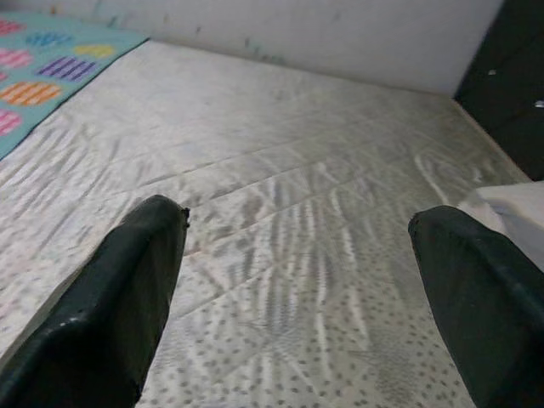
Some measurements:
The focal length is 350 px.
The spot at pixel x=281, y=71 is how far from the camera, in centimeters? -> 127.6 centimeters
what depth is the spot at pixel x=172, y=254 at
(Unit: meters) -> 0.089 meters
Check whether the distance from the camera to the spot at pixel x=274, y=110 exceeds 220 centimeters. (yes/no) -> No
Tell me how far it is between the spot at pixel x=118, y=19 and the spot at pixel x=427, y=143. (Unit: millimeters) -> 1159 millimeters
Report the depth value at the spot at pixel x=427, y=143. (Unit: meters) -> 1.034 meters
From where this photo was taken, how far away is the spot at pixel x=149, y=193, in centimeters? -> 65.3 centimeters
